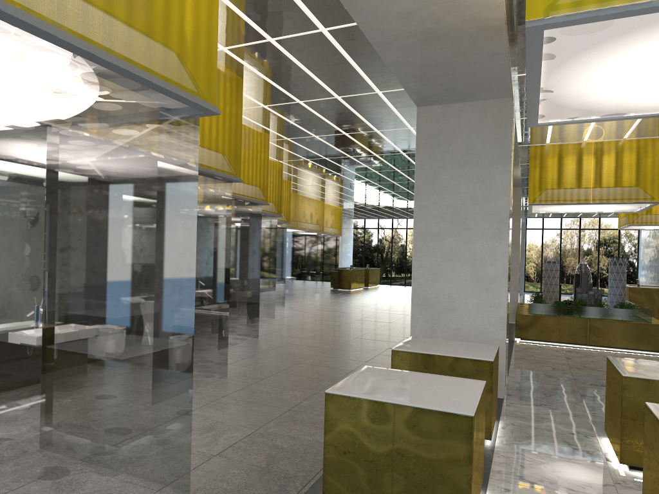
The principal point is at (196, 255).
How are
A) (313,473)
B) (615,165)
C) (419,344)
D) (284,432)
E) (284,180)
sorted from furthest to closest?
(284,180) → (615,165) → (419,344) → (284,432) → (313,473)

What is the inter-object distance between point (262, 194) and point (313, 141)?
261cm

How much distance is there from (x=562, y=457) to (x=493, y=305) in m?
3.46

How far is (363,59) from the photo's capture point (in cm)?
959

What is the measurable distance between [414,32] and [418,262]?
4.81 meters

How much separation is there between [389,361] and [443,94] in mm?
6224

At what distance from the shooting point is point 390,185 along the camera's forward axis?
26.3 m

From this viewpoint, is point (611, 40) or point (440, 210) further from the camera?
point (440, 210)

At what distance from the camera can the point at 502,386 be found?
32.1 ft

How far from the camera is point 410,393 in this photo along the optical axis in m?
5.28

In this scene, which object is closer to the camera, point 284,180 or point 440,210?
point 440,210

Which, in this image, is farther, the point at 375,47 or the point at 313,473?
the point at 375,47

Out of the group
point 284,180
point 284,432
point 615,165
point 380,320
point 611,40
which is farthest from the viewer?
point 284,180

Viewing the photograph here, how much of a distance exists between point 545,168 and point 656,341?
5573 mm

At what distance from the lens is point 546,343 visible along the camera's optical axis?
1662cm

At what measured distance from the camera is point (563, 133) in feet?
48.0

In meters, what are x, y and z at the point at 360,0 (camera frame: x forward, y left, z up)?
(6.25, -1.88, 2.90)

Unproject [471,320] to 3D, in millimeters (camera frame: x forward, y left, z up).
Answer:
(10057, -5038, -1196)

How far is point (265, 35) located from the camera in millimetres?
8755

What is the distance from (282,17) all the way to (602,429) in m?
7.67

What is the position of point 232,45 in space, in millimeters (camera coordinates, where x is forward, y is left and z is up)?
(9143, -622, 3487)

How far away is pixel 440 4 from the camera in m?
6.28

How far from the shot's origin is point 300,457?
664 cm
